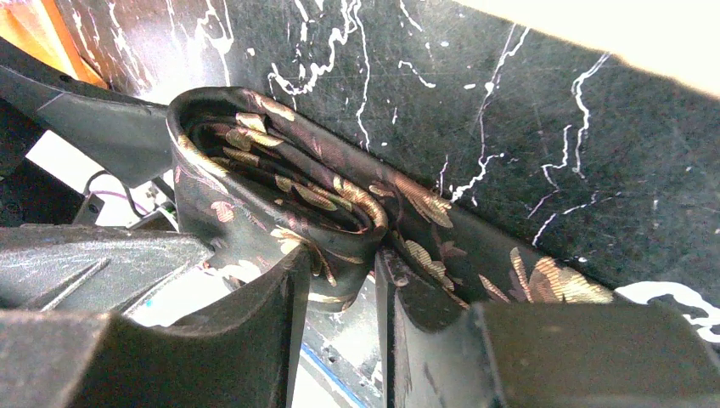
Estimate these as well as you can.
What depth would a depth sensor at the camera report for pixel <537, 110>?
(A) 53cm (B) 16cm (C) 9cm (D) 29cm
C
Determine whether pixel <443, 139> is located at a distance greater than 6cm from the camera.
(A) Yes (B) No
A
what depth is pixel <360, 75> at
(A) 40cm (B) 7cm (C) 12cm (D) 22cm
C
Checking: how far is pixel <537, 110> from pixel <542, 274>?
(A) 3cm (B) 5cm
B
